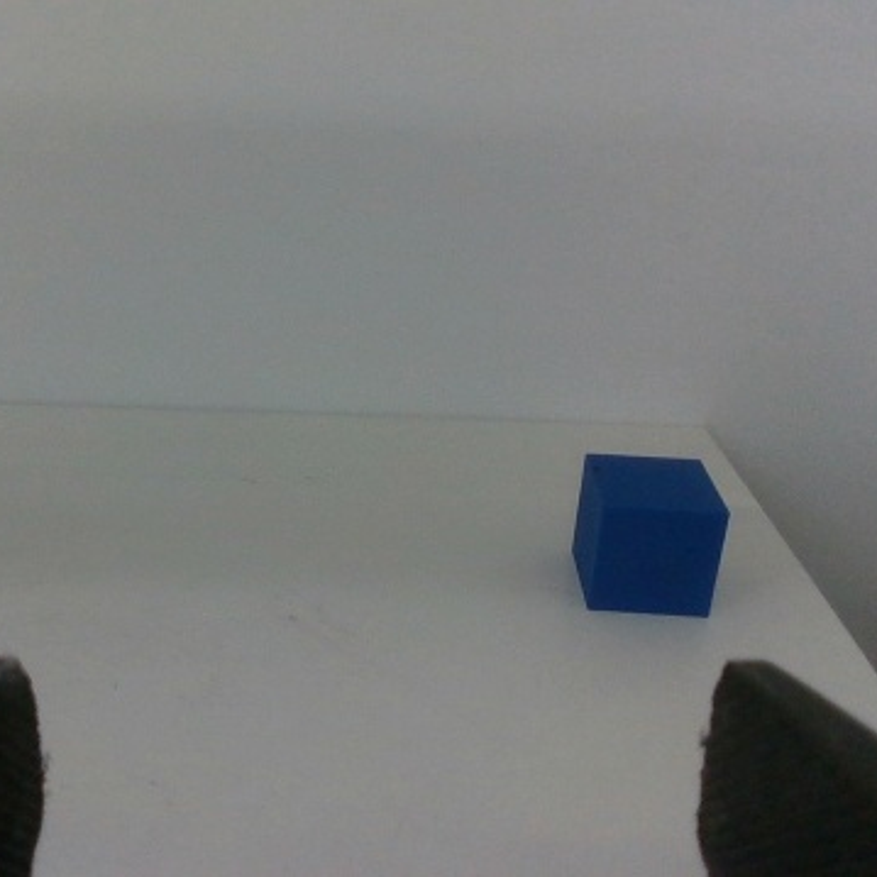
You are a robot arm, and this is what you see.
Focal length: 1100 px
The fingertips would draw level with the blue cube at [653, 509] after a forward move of 32.6 cm.
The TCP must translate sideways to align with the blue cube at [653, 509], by 13.3 cm right.
